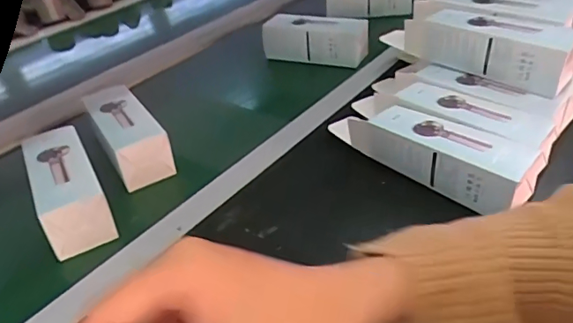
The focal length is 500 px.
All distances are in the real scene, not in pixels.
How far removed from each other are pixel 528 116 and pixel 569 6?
0.217 metres

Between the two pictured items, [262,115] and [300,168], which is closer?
[300,168]

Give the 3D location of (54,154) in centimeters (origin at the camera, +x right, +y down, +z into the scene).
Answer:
(-25.1, -0.7, 53.5)

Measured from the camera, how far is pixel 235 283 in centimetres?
19.9

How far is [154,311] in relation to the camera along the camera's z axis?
19.3 cm

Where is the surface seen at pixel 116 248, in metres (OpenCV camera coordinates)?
(-0.172, 0.088, 0.502)

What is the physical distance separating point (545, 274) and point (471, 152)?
210 mm

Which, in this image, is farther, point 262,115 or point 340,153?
point 262,115

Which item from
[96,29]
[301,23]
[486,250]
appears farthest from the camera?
[96,29]

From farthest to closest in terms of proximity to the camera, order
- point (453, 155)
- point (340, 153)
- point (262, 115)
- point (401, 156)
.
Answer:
point (262, 115) > point (340, 153) > point (401, 156) > point (453, 155)

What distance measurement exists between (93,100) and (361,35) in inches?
16.27

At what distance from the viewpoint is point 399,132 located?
0.500m

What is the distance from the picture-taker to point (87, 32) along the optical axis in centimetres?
122.5

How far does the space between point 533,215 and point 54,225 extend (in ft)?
1.315

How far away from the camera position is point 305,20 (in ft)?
2.575

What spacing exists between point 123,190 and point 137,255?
11.7 cm

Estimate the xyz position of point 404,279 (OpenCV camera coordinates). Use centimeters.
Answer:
(5.5, 5.5, 23.3)

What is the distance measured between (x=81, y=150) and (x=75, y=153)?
1.1 centimetres

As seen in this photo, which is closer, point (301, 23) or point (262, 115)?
point (262, 115)

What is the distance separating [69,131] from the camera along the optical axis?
1.885ft

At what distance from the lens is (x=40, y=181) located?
49.7cm

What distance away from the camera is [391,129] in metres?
0.504

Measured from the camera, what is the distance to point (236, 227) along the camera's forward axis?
49.5 centimetres
